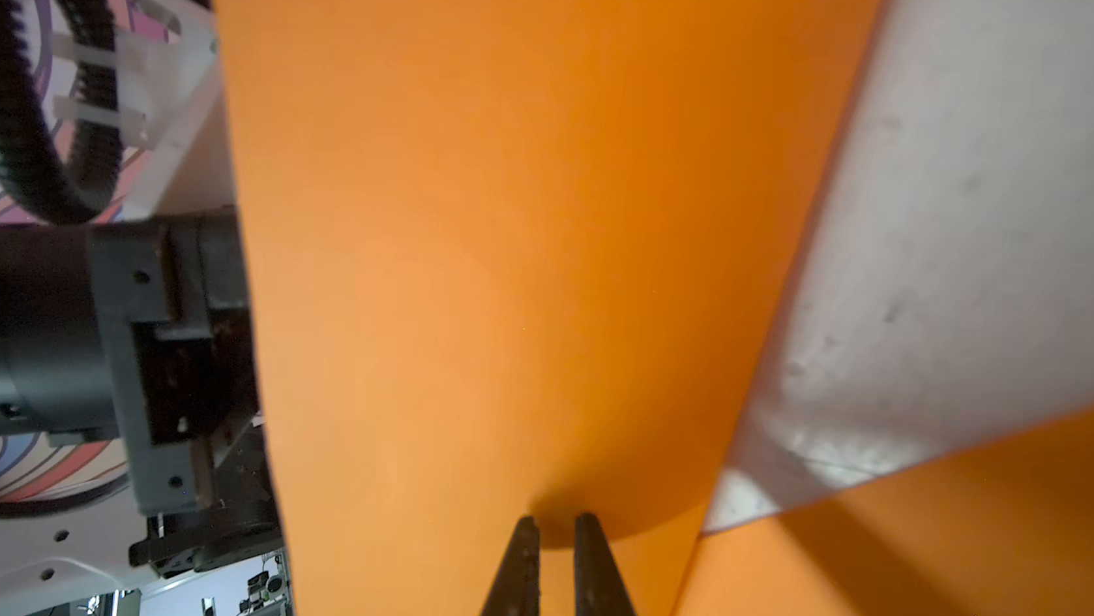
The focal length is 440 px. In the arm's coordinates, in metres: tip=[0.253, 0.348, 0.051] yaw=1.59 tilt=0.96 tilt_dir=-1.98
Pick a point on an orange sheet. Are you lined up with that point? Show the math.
Orange sheet: at (1017, 560)
Spot straight below the gripper: (617, 512)
Error right in the image ≈ 0.063 m
Error up in the image ≈ 0.015 m, after correcting for the viewing angle (in raw pixels, the point is below the landing spot)
Image right, in the arm's axes = (cos(yaw), sin(yaw)) = (cos(1.59), sin(1.59)) = (-0.019, 1.000)
Image up, in the arm's axes = (-sin(yaw), cos(yaw)) = (-1.000, -0.019)
Move = error right × image right + error up × image up = 0.063 × (-0.019, 1.000) + 0.015 × (-1.000, -0.019) = (-0.016, 0.063) m
New position = tip + move = (0.253, 0.348) + (-0.016, 0.063) = (0.237, 0.411) m
Distance to move = √((-0.016)² + 0.063²) = 0.065 m
Lined up (within 0.02 m)? 0.065 ≥ 0.02, so no
